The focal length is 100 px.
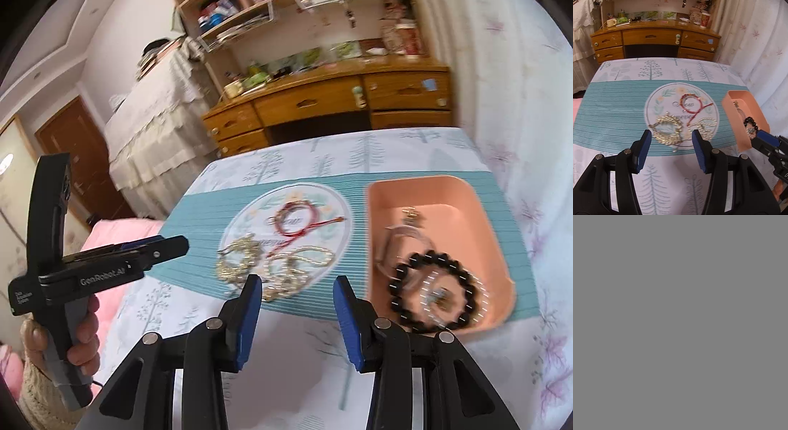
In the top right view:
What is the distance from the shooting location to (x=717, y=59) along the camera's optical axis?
2.653ft

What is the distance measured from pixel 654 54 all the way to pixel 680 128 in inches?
31.70

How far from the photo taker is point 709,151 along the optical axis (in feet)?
0.26

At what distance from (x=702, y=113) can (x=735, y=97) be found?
0.16 m

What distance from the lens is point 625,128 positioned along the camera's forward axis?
213mm

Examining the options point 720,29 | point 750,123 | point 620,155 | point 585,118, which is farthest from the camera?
point 720,29

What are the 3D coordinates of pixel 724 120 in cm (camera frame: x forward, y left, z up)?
(27.5, -12.7, -3.9)

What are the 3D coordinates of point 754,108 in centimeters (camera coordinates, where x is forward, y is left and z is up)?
(29.7, -26.8, -0.6)

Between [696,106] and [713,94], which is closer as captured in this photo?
[696,106]

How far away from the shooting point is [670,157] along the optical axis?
0.651 feet

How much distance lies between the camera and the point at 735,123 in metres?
0.25

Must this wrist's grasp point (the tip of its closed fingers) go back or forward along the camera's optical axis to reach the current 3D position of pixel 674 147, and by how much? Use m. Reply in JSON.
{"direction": "forward", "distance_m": 0.080}

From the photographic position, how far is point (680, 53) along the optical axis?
2.687 ft

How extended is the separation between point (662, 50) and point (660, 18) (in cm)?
59.8

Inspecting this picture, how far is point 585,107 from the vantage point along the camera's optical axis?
208mm

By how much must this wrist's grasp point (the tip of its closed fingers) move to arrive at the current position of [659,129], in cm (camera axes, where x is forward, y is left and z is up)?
(9.8, 3.8, -2.0)

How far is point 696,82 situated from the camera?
0.34 metres

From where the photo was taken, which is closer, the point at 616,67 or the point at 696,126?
the point at 696,126

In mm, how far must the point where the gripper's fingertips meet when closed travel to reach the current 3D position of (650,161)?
111

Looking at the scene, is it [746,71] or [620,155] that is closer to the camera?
[620,155]

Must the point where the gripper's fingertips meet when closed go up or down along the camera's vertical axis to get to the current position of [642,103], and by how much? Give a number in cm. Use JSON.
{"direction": "up", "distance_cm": 4.2}

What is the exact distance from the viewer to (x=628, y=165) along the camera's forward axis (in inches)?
2.36

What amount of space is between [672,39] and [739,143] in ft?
2.74

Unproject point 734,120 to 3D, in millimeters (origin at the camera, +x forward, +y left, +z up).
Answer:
(251, -151, -37)

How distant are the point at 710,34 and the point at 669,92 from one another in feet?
2.45

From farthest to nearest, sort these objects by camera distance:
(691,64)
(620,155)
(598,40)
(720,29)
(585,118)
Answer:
(720,29) > (598,40) > (691,64) > (585,118) > (620,155)

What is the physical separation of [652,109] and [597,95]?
0.635 ft
